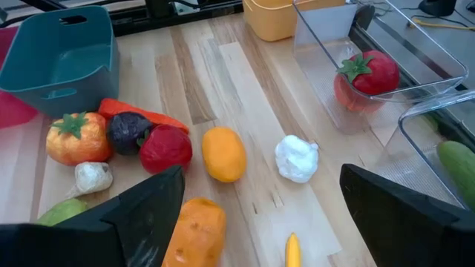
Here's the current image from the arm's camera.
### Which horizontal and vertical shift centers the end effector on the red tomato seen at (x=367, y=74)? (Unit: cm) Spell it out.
fourteen centimetres right; two centimetres up

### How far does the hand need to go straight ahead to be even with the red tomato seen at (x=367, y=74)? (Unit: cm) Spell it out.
twenty centimetres

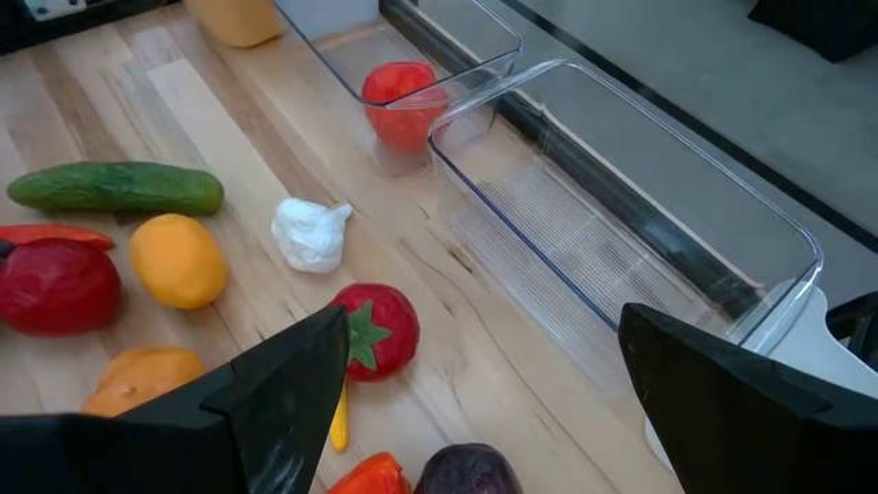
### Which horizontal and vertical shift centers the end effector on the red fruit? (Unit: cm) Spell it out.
four centimetres left; four centimetres up

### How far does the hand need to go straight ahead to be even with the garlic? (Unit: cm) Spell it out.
twenty-two centimetres

